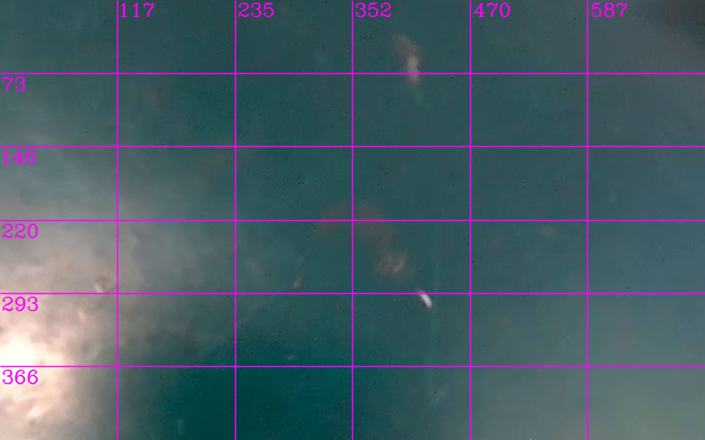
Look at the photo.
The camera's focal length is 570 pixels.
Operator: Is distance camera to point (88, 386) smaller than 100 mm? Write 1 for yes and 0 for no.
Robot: 1
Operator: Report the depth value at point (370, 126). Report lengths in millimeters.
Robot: It's roughly 82 mm from the lens.
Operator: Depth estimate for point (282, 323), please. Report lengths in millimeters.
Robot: Approximately 84 mm.
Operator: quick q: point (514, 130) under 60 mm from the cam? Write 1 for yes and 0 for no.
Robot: 0
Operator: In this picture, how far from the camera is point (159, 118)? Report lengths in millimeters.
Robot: I'd estimate 75 mm.
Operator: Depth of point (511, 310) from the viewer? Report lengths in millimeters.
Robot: About 91 mm from the camera.
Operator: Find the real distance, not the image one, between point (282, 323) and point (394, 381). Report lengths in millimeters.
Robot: That's roughly 20 mm.
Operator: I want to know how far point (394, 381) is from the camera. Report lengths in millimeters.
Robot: Close to 89 mm.
